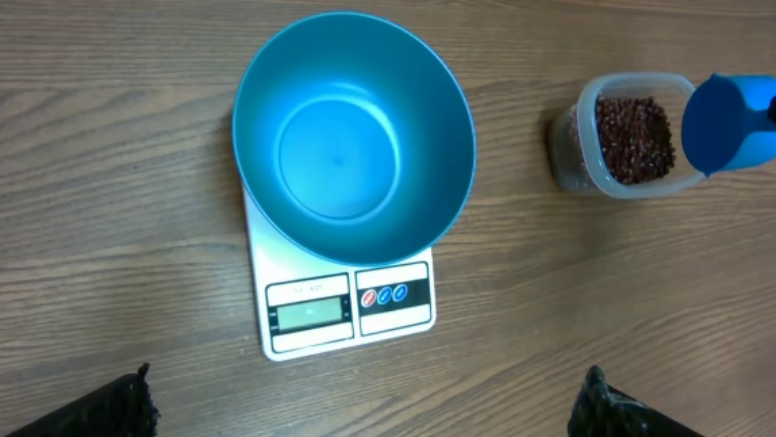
the small smooth blue plastic scoop depth along approach from the jaw tips	30 centimeters.
the small smooth blue plastic scoop in-plane end effector correction	31 centimeters to the right / 1 centimeter up.
